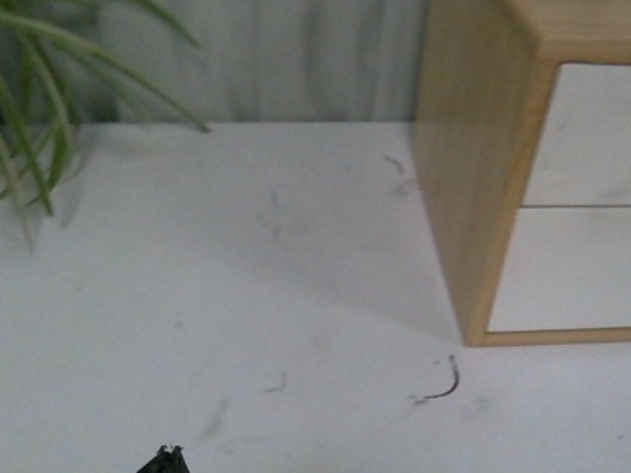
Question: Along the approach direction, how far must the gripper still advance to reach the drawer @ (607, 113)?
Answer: 22.8 cm.

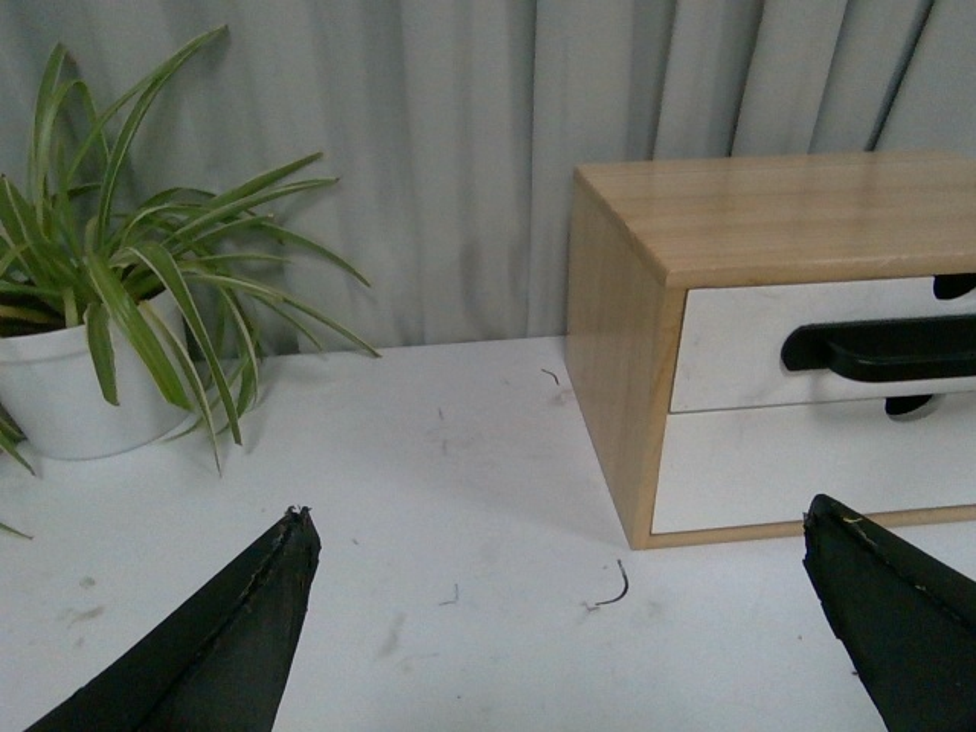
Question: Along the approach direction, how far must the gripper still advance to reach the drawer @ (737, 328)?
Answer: 22.3 cm.

